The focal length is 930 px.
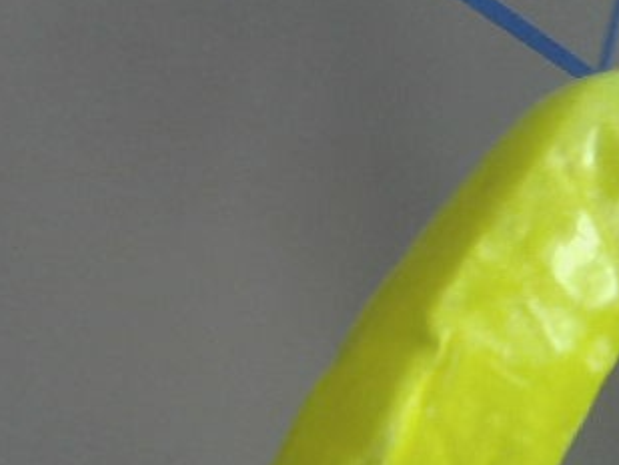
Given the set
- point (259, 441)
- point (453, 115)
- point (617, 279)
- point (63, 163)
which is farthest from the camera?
point (453, 115)

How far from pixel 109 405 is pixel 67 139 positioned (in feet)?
0.290

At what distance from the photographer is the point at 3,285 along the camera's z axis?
0.878 ft

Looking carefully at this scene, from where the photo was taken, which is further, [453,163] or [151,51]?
[453,163]

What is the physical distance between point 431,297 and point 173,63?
0.570ft

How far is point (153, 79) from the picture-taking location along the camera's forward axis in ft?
0.948

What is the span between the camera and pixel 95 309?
11.38 inches

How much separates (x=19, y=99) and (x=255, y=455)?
0.524ft

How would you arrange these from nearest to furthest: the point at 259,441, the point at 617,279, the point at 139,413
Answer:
the point at 617,279 < the point at 139,413 < the point at 259,441

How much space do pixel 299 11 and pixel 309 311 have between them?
0.358 ft

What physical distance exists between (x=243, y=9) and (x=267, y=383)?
13.4 centimetres

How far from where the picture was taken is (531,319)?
0.150 m

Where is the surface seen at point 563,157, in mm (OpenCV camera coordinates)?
(42, -12, 158)

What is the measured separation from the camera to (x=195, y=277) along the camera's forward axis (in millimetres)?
312

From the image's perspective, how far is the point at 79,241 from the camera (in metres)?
0.281

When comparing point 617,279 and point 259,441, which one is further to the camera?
point 259,441

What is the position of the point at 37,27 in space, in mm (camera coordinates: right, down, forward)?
(-78, -59, 261)

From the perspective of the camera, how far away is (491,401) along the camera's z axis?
144mm

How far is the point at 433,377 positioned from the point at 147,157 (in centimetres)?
17.6

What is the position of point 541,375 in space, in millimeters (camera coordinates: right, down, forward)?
(36, 23, 150)

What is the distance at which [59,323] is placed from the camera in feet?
0.923

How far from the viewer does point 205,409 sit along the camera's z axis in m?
0.325
